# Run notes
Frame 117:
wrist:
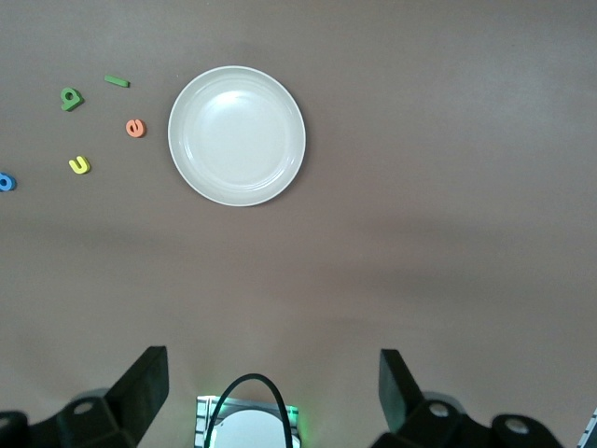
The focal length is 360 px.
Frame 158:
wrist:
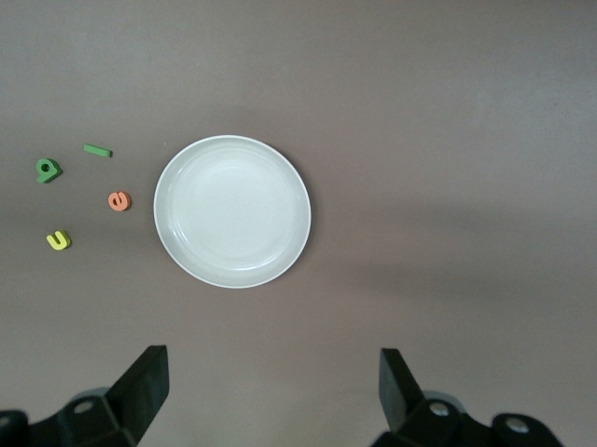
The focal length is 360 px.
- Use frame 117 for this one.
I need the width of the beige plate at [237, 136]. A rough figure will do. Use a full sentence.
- The real-world width of the beige plate at [237, 136] is close to 8 inches.
